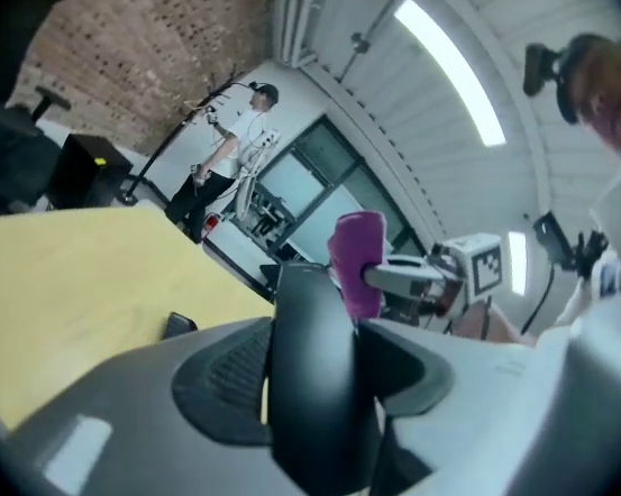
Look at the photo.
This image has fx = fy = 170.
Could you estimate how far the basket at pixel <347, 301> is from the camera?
Not visible

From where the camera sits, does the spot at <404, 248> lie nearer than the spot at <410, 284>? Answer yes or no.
No

